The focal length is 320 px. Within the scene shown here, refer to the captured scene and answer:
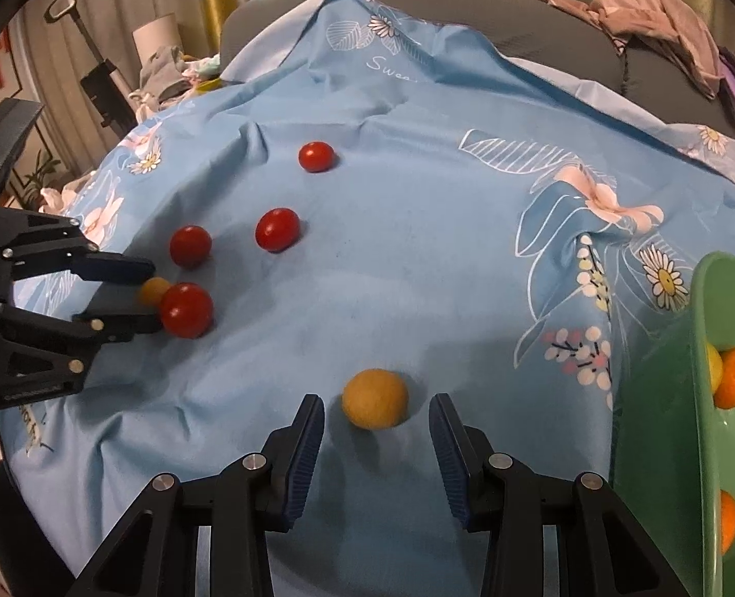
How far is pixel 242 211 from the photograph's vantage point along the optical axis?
0.220 meters

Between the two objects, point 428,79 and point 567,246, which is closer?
point 567,246

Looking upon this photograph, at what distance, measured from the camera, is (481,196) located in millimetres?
211

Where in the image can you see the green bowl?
(709, 480)

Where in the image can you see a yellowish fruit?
[715,360]

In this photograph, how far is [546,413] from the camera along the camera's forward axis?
108mm

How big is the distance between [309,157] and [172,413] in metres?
0.204

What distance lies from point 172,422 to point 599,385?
0.605 ft

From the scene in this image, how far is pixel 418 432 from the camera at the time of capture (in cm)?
12.3

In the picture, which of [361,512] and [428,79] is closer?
[361,512]

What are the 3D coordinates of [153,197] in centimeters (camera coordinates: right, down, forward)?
(-20.9, -10.2, 24.7)

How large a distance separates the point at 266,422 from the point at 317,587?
0.076 meters

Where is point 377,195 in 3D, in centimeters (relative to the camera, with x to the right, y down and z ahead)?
(0.7, -7.4, 21.9)

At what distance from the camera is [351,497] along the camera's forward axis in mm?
106

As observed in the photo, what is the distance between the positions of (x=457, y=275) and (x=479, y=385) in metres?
0.066

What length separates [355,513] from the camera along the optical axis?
0.101 meters

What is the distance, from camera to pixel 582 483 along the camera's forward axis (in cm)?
5.7

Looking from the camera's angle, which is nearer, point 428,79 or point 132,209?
point 132,209

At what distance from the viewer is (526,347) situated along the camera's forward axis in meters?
0.143

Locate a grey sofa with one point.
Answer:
[548, 18]
